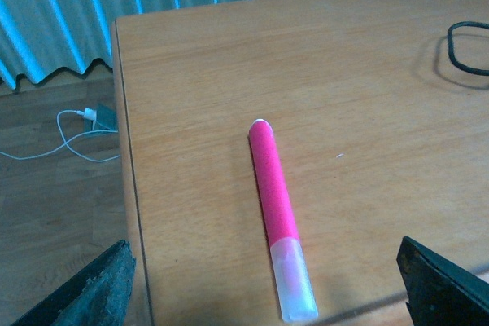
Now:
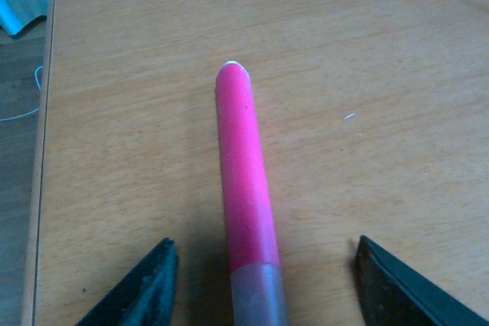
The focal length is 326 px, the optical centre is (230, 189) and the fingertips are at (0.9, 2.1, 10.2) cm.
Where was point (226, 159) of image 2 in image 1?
[262, 181]
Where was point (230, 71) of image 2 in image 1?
[259, 125]
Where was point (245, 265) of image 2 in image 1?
[280, 239]
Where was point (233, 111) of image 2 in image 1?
[264, 151]
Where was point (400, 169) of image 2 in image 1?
[373, 189]
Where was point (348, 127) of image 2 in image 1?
[339, 162]
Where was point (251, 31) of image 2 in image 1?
[268, 96]
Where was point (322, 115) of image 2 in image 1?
[321, 154]
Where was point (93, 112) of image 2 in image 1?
[164, 151]
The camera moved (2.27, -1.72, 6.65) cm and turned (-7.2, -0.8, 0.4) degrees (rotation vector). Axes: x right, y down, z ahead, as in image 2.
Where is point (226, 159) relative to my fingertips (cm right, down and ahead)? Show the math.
Same point in image 1: (262, 181)
Lens distortion: small
Without the rotation = (262, 181) rotated by (7.2, 0.8, -0.4) degrees = (267, 139)
Parallax in x = 267 - 226 = 41 px
Pixels from centre = 267 - 230 = 37 px
Depth = (focal length * move right - pixels from centre * move ahead) / parallax = (326 * 2.27 - 37 * 6.65) / 41 = (740.02 - 246.05) / 41 = 493.97 / 41 = 12.0 cm
Right of the camera = (x - centre x) * depth / focal length = (226 - 230) * 12.0 / 326 = -0.1 cm
Down from the camera = (y - centre y) * depth / focal length = (159 - 189) * 12.0 / 326 = -1.1 cm
Offset = (right, down, depth) - fingertips = (-0.1, -1.1, 12.0) - (0.9, 2.1, 10.2) = (-1.0, -3.2, 1.8) cm
Between the fingers? no
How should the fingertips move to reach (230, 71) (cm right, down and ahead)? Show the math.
Same point in image 1: (259, 125)
Lens distortion: small
Without the rotation = (259, 125) rotated by (7.2, 0.8, -0.4) degrees = (264, 81)
Parallax in x = 264 - 230 = 34 px
Pixels from centre = 264 - 230 = 34 px
Depth = (focal length * move right - pixels from centre * move ahead) / parallax = (326 * 2.27 - 34 * 6.65) / 34 = (740.02 - 226.1) / 34 = 513.92 / 34 = 15.1 cm
Right of the camera = (x - centre x) * depth / focal length = (230 - 230) * 15.1 / 326 = 0.0 cm
Down from the camera = (y - centre y) * depth / focal length = (71 - 189) * 15.1 / 326 = -5.5 cm
Offset = (right, down, depth) - fingertips = (0.0, -5.5, 15.1) - (0.9, 2.1, 10.2) = (-0.9, -7.6, 4.9) cm
Between the fingers? no
